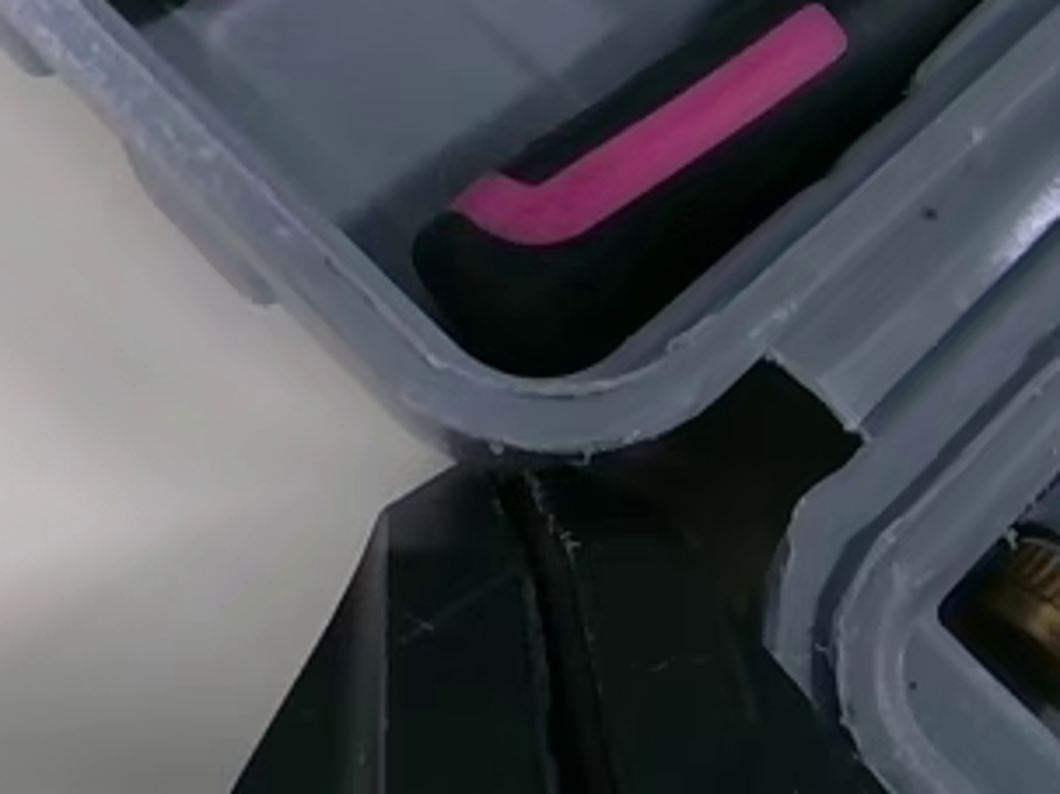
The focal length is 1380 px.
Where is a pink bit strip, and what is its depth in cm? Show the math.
Position in the image: (708, 113)
Opposite edges: (489, 229), (844, 40)
Size in pixels = sqrt((844 - 489)^2 + (229 - 40)^2) = 402 px
Real size ≈ 2.6 cm
Distance from the camera = focal length * real size / size in pixels = 1380 * 2.6 / 402 = 8.9 cm
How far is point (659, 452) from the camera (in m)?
0.081
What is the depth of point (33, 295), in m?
0.104
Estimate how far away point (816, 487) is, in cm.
7.6
